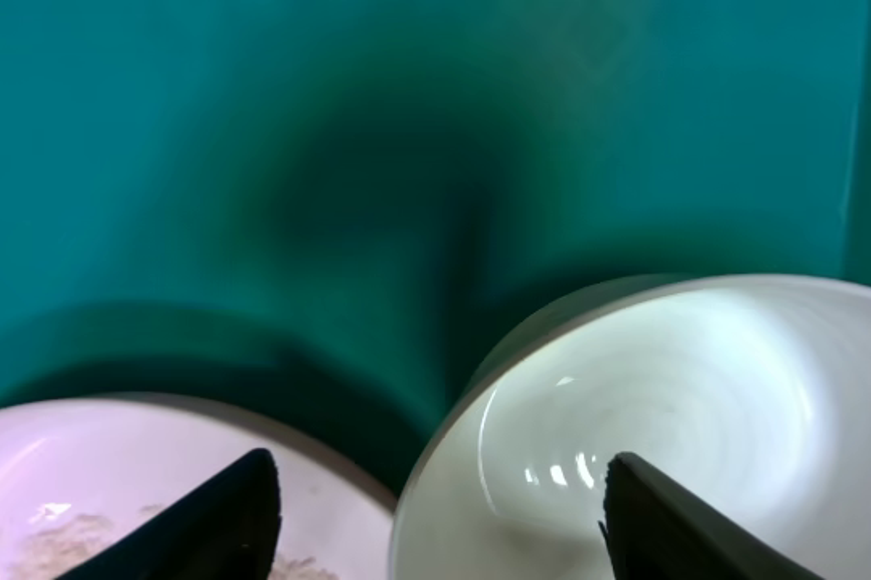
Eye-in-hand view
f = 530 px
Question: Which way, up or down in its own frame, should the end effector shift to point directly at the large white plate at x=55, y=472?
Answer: down

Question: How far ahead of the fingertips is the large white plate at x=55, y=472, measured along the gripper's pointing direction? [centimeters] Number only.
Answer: 4

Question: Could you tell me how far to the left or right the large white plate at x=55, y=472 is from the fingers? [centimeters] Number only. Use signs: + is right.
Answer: -11

